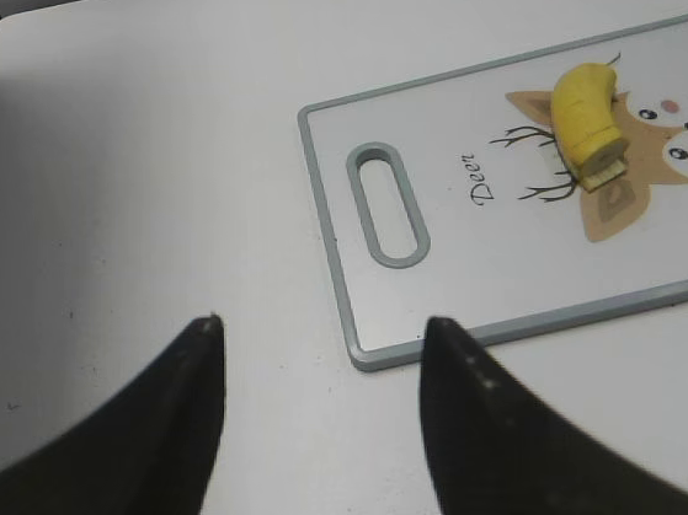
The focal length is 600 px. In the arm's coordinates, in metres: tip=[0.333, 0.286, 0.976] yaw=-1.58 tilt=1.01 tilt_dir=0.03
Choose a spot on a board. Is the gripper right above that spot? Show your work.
Board: pixel (326, 208)
Spot straight below the gripper: below the picture
Error right in the picture ≈ -0.005 m
Error up in the picture ≈ 0.199 m
Picture right, in the arm's axes = (cos(yaw), sin(yaw)) = (cos(-1.58), sin(-1.58)) = (-0.009, -1.000)
Picture up, in the arm's axes = (-sin(yaw), cos(yaw)) = (1.000, -0.009)
Move = error right × picture right + error up × picture up = -0.005 × (-0.009, -1.000) + 0.199 × (1.000, -0.009) = (0.199, 0.003) m
Goal = tip + move = (0.333, 0.286) + (0.199, 0.003) = (0.532, 0.289) m
Length of the move = √(0.199² + 0.003²) = 0.199 m
Lined up (within 0.02 m)? 0.199 ≥ 0.02, so no
